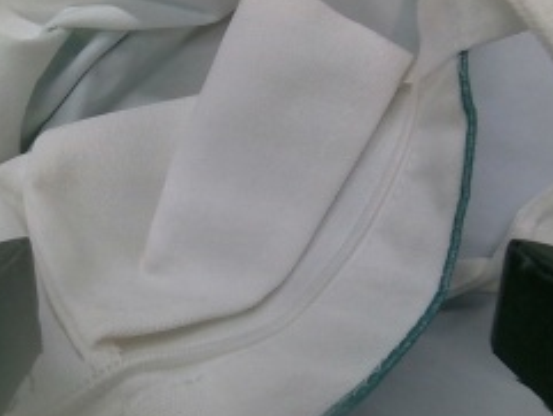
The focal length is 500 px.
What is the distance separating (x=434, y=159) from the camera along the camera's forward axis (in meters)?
0.148

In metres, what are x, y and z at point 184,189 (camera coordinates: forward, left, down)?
(0.164, 0.031, -0.006)

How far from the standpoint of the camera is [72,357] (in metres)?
0.096

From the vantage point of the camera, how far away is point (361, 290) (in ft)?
0.452

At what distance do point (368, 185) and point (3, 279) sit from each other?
0.110 metres

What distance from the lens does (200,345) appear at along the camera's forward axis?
0.406 feet

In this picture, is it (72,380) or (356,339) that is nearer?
(72,380)

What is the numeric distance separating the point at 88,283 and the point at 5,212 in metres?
0.041

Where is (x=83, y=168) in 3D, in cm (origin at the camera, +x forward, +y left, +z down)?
(16.4, 6.6, -1.3)

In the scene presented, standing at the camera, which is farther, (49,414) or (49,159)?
(49,159)

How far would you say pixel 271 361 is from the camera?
120 mm

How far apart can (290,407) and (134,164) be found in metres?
0.102

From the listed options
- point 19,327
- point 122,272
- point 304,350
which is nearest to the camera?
point 19,327

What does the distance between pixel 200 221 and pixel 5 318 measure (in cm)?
8.9

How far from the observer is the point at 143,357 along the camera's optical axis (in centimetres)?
11.4

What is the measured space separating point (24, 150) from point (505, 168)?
0.698 ft

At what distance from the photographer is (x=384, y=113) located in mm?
163

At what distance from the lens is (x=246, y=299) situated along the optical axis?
14.6 cm

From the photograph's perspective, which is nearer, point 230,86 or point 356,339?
point 356,339

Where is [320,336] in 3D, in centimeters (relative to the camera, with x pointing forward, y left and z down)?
(12.7, -1.1, 3.3)

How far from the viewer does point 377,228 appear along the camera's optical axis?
0.488ft

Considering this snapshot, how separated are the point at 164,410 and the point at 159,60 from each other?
0.204 meters

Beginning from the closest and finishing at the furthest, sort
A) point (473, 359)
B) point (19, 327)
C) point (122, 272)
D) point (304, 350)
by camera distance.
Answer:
point (19, 327), point (304, 350), point (122, 272), point (473, 359)
